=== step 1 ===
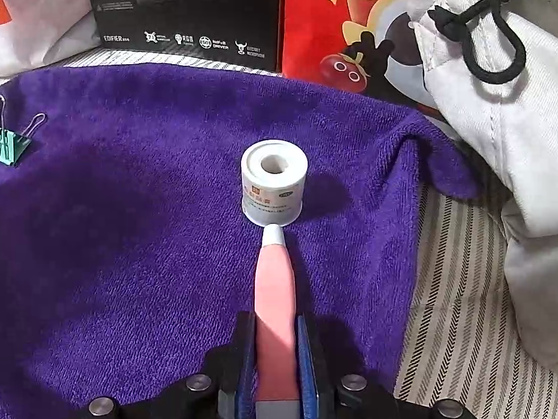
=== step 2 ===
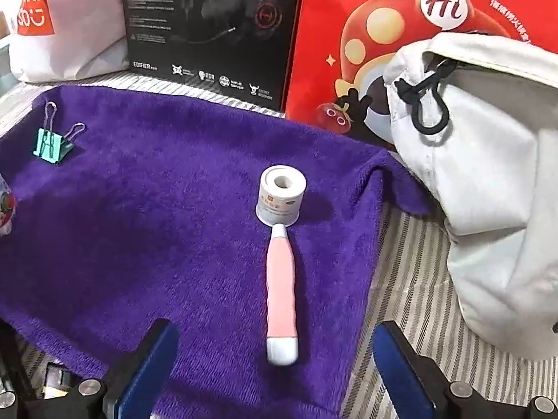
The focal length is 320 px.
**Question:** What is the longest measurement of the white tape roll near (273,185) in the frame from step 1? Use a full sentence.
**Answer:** The estimate for the length of the white tape roll near (273,185) in the frame from step 1 is 39 millimetres.

